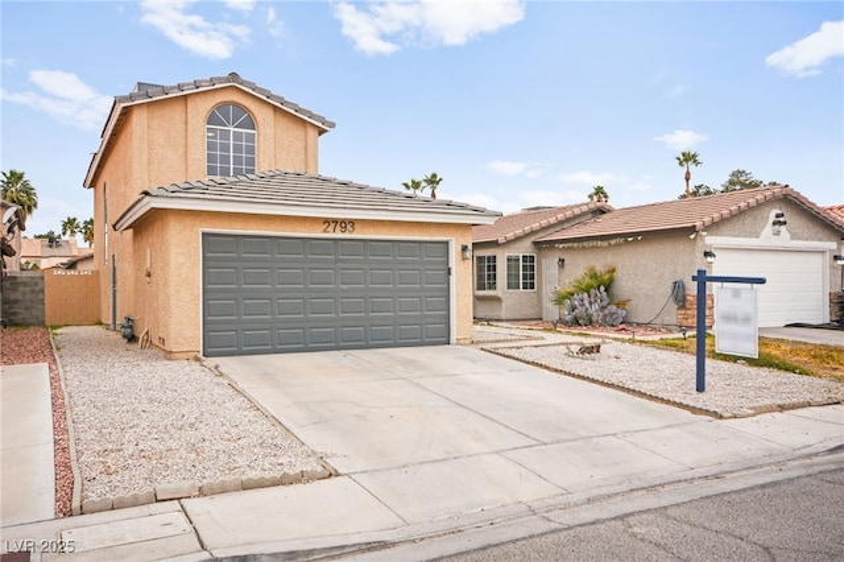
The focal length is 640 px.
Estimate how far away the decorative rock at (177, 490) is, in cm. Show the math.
Edge pixels: (155, 493), (199, 488)
Physical size ~ 37.2 cm
Size in the image = sqrt((199 - 155)**2 + (493 - 488)**2) = 44 px
Distance from the camera = focal length * physical size / size in the image = 640 * 37.2 / 44 = 541.1 cm
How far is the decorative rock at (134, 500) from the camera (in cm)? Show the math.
Edge pixels: (112, 503), (155, 496)
Physical size ~ 35.0 cm
Size in the image = sqrt((155 - 112)**2 + (503 - 496)**2) = 44 px
Distance from the camera = focal length * physical size / size in the image = 640 * 35.0 / 44 = 509.1 cm
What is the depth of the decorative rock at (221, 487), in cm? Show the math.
Edge pixels: (200, 490), (241, 483)
Physical size ~ 36.2 cm
Size in the image = sqrt((241 - 200)**2 + (490 - 483)**2) = 42 px
Distance from the camera = focal length * physical size / size in the image = 640 * 36.2 / 42 = 551.6 cm
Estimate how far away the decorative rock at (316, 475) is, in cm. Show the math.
Edge pixels: (302, 477), (331, 472)
Physical size ~ 26.3 cm
Size in the image = sqrt((331 - 302)**2 + (477 - 472)**2) = 29 px
Distance from the camera = focal length * physical size / size in the image = 640 * 26.3 / 29 = 580.4 cm
